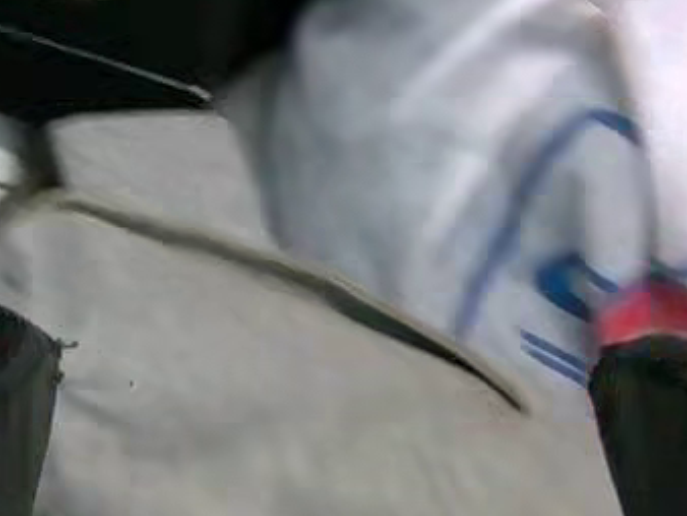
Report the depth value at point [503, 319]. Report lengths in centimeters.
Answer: 26.1 centimetres.
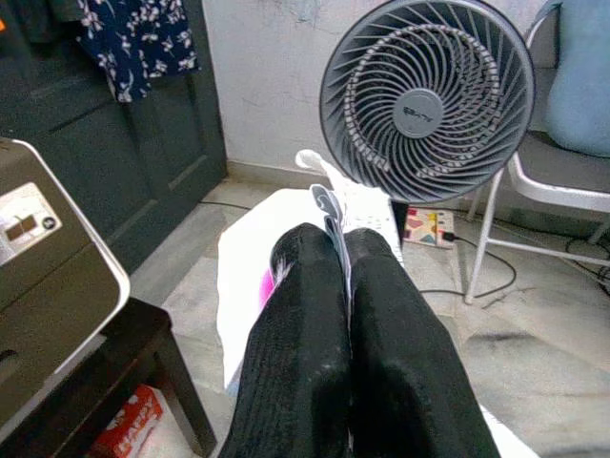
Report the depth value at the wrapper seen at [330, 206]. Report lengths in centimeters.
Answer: 11.3 centimetres.
